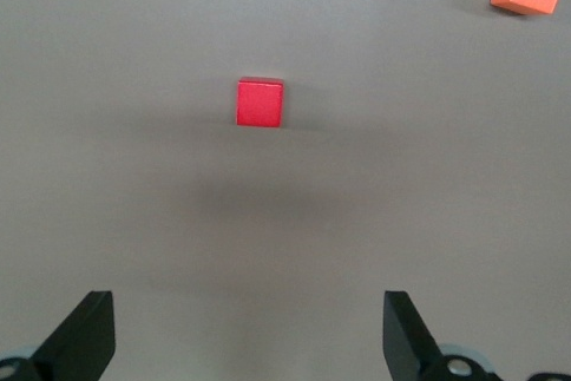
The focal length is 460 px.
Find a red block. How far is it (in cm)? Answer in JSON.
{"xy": [260, 94], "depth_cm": 49.5}
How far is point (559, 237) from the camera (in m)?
0.584
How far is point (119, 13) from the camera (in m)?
0.520
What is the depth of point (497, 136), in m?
0.553
